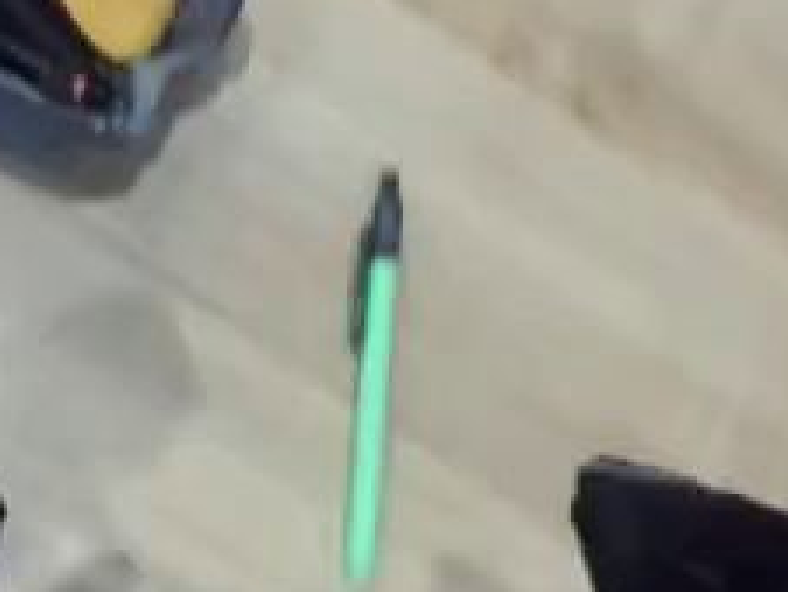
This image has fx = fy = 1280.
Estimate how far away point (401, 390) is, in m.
0.446
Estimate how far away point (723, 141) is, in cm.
47.7
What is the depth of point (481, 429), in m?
0.449
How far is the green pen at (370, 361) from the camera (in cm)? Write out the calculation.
Actual size ≈ 14.2 cm
Edges: (357, 587), (382, 177)
Apparent size = √((382 - 357)² + (587 - 177)²) = 411 px
Distance = focal length × actual size / apparent size = 1280 × 14.2 / 411 = 44.2 cm
